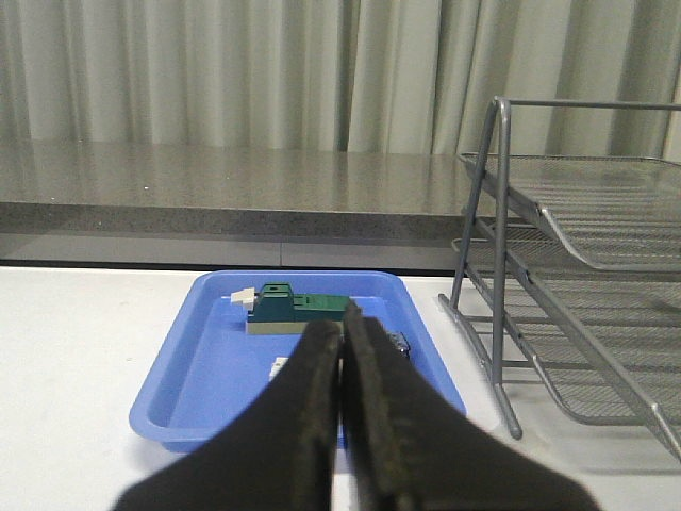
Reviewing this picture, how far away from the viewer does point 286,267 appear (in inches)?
29.23

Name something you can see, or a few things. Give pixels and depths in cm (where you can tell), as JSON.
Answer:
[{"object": "button", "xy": [399, 343]}, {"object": "rack", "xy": [576, 277]}, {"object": "blue tray", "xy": [202, 378], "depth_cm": 48.5}, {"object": "green block", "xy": [298, 309], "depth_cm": 56.4}]

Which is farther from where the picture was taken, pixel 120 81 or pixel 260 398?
pixel 120 81

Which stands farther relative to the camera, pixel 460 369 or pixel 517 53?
pixel 517 53

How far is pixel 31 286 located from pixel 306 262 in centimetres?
34.9

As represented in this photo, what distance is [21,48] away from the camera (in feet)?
3.58

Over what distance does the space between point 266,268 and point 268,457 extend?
0.69m

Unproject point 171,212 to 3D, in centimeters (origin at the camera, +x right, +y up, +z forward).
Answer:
(-22.6, 2.9, 70.2)

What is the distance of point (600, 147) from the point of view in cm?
124.7

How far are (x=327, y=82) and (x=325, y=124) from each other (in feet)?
0.29

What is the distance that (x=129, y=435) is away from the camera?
41.3 centimetres

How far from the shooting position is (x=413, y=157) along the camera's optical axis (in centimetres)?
116.5

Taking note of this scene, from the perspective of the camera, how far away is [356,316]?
0.12 meters

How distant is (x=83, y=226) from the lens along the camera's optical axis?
2.312ft

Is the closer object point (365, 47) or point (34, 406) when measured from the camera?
point (34, 406)

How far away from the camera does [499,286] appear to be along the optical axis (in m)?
0.47

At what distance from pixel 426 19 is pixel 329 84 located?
0.789 ft

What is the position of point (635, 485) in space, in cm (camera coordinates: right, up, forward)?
(21.6, -18.5, 38.9)
